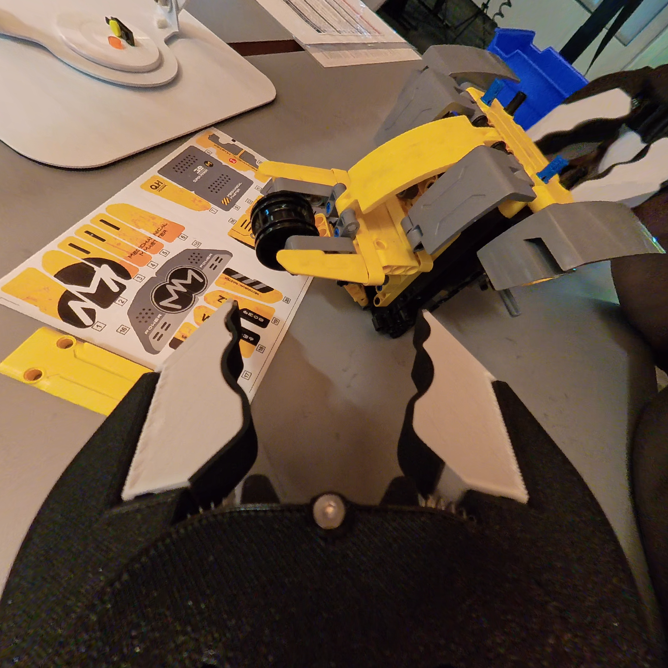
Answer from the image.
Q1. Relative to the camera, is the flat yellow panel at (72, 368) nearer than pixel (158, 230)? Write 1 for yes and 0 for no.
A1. 1

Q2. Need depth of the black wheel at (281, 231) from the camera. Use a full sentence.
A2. The black wheel at (281, 231) is at a depth of 13.2 cm.

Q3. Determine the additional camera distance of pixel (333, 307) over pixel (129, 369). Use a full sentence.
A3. Taking pixel (129, 369) as the reference, pixel (333, 307) is farther away by 6.9 cm.

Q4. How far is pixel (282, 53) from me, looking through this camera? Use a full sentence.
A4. In this image, the depth of pixel (282, 53) is roughly 31.8 cm.

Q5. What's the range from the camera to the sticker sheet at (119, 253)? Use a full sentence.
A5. From where the picture was taken, the sticker sheet at (119, 253) is about 15.7 cm away.

